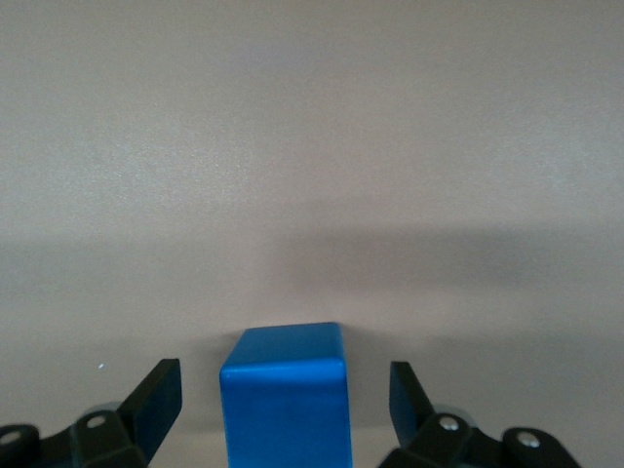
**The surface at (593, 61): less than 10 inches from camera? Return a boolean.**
true

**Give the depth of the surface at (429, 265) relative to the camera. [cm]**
19 centimeters

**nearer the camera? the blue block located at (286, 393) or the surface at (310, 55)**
the blue block located at (286, 393)

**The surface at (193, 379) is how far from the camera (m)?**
0.20 meters

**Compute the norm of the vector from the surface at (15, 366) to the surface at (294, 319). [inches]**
6 inches

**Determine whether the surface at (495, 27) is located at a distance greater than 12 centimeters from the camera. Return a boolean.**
true

